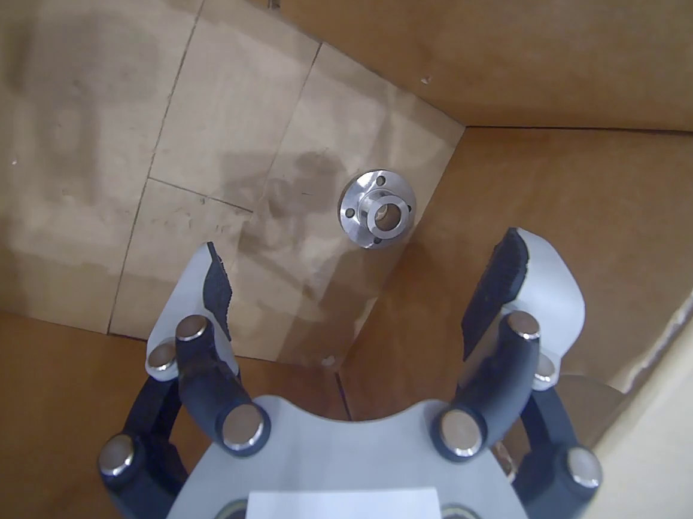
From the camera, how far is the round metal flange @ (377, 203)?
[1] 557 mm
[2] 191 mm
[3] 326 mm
2
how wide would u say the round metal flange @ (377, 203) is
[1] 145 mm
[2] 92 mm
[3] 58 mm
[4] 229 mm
3
